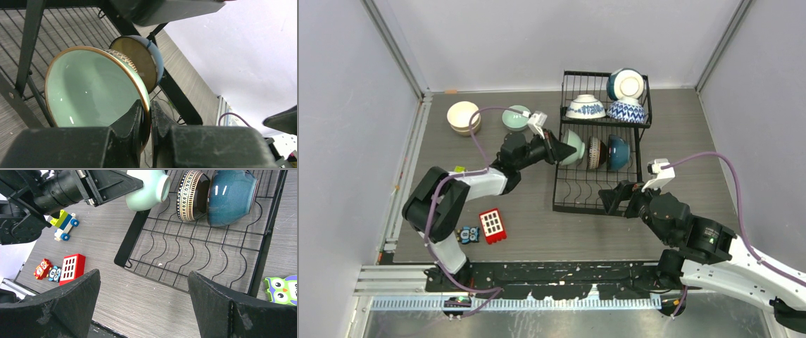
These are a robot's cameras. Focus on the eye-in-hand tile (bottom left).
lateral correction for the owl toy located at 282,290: right
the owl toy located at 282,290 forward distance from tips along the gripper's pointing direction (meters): 0.042
